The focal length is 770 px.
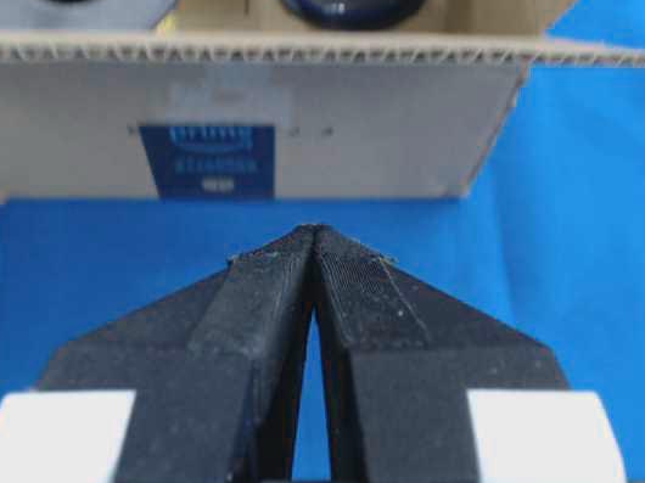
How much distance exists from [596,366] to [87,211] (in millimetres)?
200

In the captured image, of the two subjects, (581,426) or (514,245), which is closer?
(581,426)

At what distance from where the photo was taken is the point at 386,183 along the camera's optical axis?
0.982ft

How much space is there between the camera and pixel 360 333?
8.7cm

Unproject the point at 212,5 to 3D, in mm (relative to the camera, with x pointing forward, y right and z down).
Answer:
(342, -49, -105)

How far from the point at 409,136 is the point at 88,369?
21.2cm

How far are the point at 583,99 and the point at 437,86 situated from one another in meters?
0.118

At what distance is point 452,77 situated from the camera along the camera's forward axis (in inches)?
9.67

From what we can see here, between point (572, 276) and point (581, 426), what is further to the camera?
point (572, 276)

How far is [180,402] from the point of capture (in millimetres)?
71

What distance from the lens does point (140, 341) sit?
84mm

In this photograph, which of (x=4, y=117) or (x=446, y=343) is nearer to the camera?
(x=446, y=343)

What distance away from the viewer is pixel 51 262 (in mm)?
290

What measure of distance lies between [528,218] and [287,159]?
0.329 ft

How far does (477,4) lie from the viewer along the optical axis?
12.21 inches

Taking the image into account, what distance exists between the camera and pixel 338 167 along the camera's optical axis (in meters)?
0.289

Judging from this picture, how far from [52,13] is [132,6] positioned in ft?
0.092

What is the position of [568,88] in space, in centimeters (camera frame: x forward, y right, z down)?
(34.1, 10.8, -6.7)

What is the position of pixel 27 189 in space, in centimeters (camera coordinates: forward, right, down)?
(29.6, -11.4, -2.0)

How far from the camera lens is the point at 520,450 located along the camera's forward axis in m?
0.066

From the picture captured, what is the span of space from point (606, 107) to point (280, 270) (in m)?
0.264
